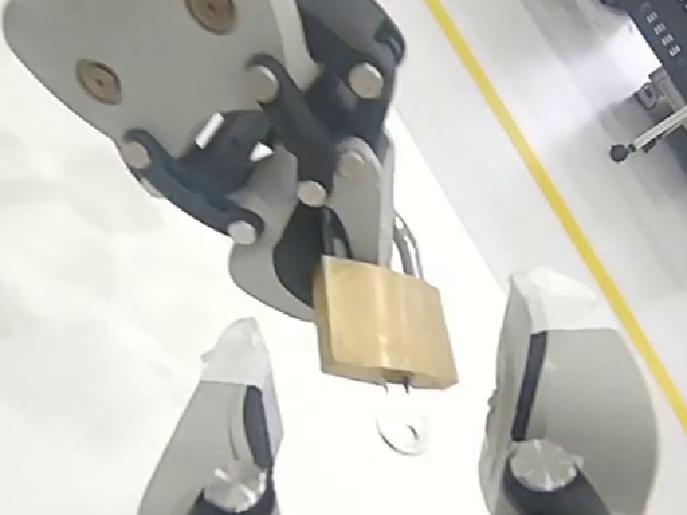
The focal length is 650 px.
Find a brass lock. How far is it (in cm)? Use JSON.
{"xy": [375, 321], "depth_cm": 16.4}
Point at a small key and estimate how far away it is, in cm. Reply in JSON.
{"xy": [405, 433], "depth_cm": 38.2}
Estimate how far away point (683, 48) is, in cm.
223.8
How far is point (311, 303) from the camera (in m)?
0.185
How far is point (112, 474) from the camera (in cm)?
27.7
